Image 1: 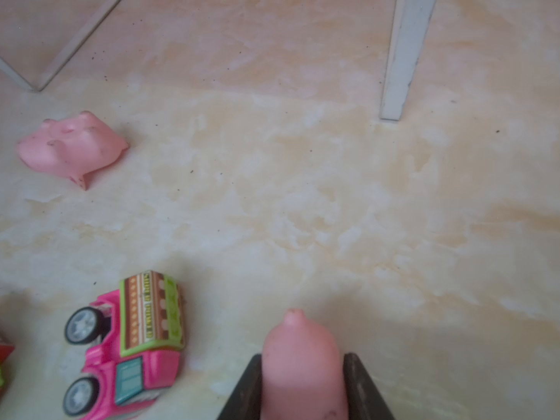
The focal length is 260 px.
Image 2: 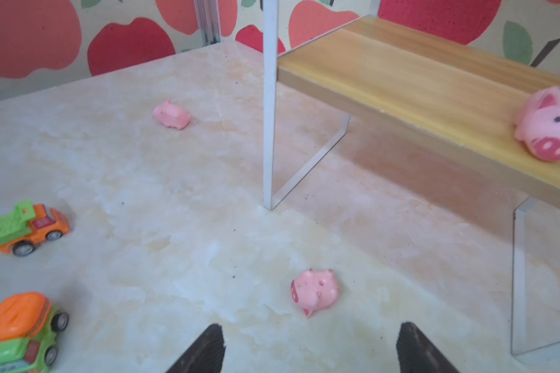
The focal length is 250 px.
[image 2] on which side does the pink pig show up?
right
